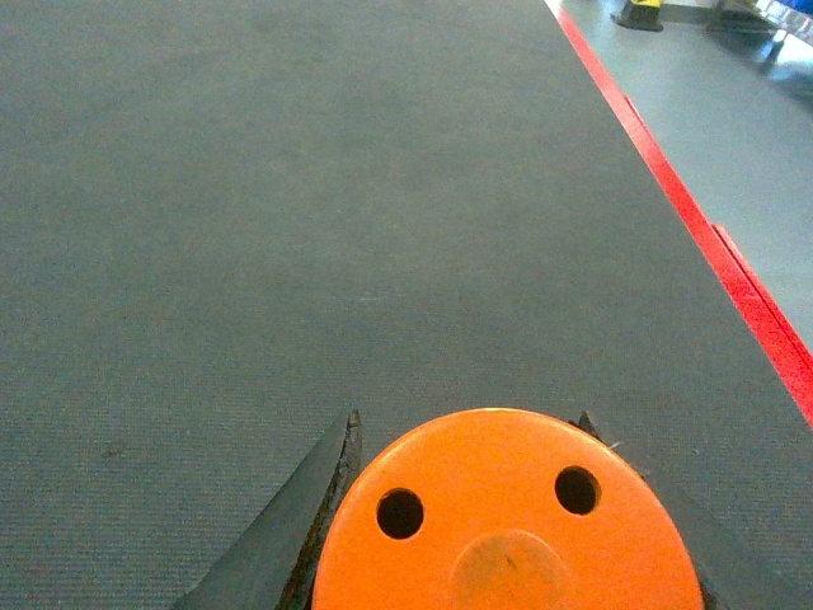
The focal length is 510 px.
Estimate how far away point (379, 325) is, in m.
0.32
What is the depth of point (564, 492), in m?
0.07
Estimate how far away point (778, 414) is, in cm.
30.5
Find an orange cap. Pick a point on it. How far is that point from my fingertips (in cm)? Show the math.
Where the fingertips would meet: pixel (459, 433), depth ≈ 10.1 cm
Orange cap: pixel (501, 508), depth ≈ 6.5 cm
Forward = object depth − fingertip depth = 6.5 − 10.1 = -3.6 cm
Right of the fingertips ≈ 0.2 cm
Down from the fingertips ≈ 0.2 cm
Total distance = √(forward² + right² + down²) = √((-3.6)² + 0.2² + 0.2²) = 3.6 cm
